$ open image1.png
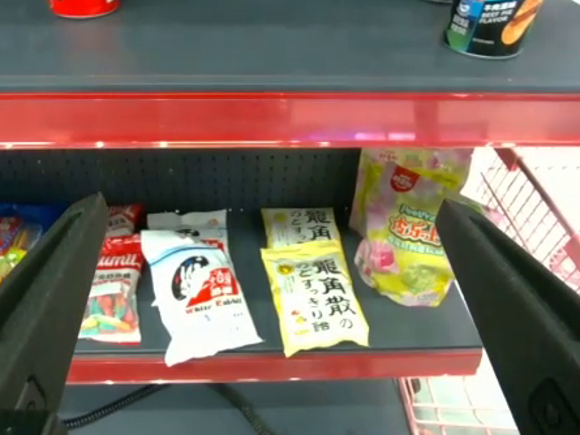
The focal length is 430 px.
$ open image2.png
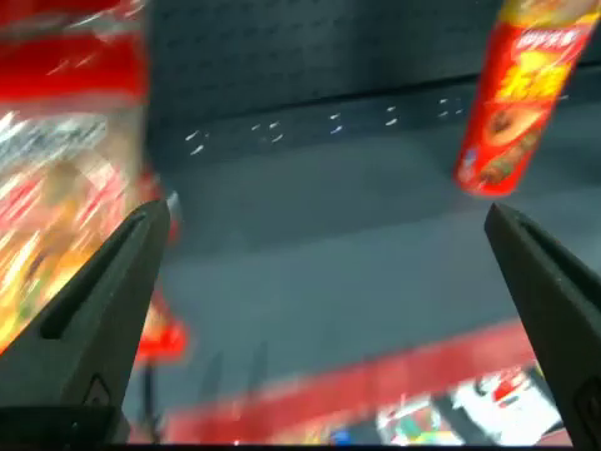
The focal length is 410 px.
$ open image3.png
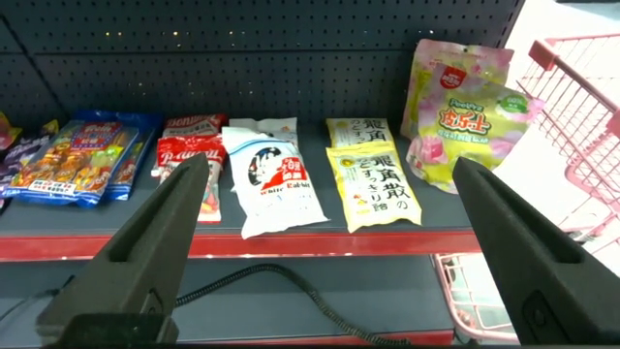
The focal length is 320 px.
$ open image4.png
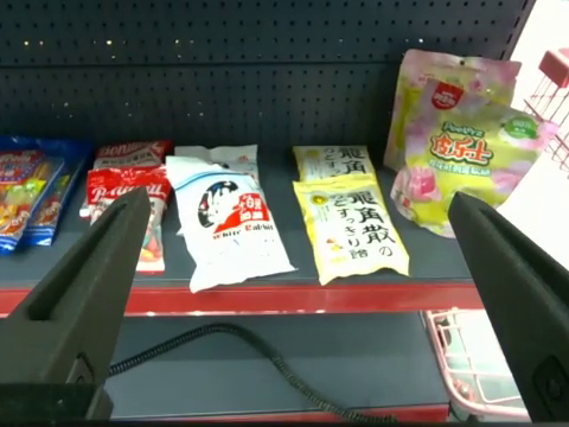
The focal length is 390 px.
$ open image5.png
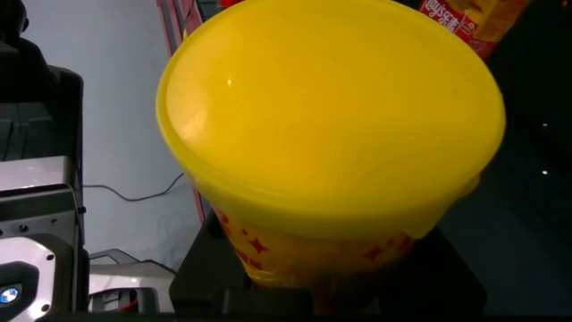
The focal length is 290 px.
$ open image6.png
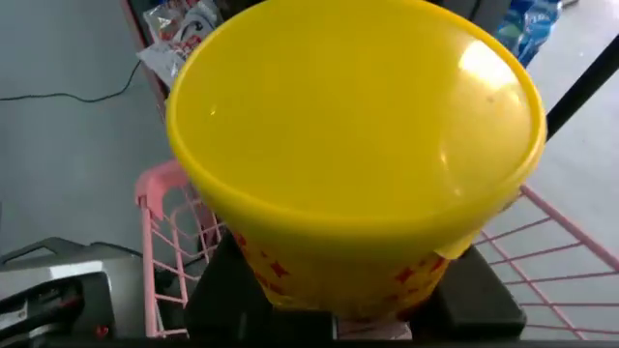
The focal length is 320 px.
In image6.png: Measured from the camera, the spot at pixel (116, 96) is 130.0 cm away.
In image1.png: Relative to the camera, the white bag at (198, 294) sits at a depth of 57.1 cm.
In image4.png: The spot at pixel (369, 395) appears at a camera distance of 74.1 cm.
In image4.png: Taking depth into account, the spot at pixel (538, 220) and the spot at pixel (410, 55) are 28.8 cm apart.
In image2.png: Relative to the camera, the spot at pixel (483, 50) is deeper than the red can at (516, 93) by 14.4 cm.
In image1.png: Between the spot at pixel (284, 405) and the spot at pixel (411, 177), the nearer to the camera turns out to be the spot at pixel (411, 177).
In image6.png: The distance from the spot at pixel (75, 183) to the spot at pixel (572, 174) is 176.6 cm.
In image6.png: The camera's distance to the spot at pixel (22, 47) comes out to 145.9 cm.
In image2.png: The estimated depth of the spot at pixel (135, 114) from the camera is 31.8 cm.
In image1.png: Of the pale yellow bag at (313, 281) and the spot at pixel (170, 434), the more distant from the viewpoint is the spot at pixel (170, 434).
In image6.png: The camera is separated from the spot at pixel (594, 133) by 122.2 cm.
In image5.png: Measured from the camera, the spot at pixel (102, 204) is 115.6 cm away.
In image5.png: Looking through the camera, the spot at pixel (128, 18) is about 169.5 cm away.
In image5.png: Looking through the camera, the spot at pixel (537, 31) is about 30.2 cm away.
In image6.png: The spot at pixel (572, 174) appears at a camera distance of 114.9 cm.
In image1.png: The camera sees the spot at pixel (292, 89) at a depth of 30.5 cm.
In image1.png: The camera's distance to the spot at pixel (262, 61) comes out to 33.1 cm.
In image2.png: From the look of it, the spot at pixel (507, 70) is 34.7 cm from the camera.
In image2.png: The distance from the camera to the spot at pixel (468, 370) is 29.7 cm.
